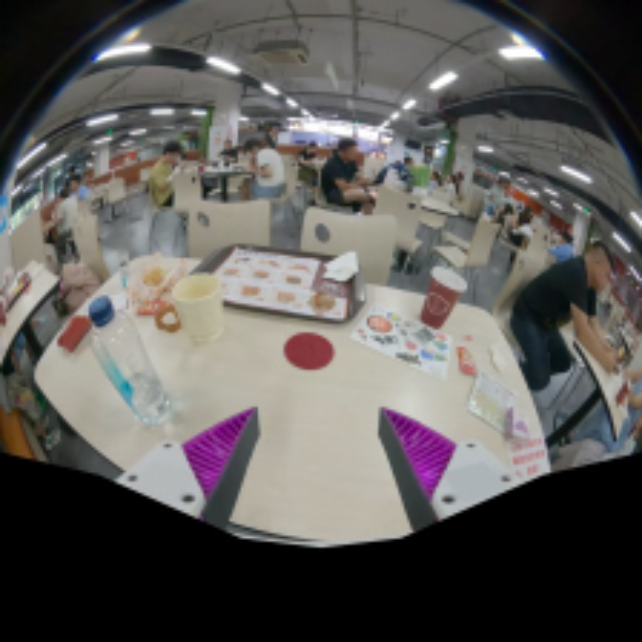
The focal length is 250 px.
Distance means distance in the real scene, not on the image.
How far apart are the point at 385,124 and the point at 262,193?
20.046ft

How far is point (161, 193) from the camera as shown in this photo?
202.8 centimetres

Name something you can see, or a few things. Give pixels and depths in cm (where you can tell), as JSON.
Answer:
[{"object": "pale cup", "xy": [196, 308], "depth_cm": 37.1}, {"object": "pale table", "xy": [302, 417], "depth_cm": 34.6}, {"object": "red cup", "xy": [439, 302], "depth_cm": 50.2}, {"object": "clear glass", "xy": [133, 365]}, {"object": "blue cap", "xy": [101, 310]}, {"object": "red round coaster", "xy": [308, 351], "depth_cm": 45.0}]

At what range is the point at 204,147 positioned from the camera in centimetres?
509.2

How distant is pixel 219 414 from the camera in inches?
12.86

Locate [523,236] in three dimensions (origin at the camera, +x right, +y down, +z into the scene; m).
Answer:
(3.412, -1.415, 3.010)

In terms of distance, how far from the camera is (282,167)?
7.670 ft

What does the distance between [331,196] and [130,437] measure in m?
2.700

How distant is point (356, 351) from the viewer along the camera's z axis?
46.6 centimetres

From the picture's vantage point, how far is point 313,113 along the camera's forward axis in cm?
549.6

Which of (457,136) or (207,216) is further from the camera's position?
(457,136)

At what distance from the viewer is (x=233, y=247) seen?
2.343ft

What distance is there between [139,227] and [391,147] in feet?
22.852

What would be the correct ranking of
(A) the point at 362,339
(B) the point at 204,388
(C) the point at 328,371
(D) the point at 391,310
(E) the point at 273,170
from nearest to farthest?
(B) the point at 204,388
(C) the point at 328,371
(A) the point at 362,339
(D) the point at 391,310
(E) the point at 273,170

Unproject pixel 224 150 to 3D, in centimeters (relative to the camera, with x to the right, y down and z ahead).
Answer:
(-210.5, -364.7, 416.3)

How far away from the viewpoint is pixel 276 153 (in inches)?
86.75

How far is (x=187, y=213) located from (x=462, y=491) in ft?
8.232

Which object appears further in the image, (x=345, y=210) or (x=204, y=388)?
(x=345, y=210)
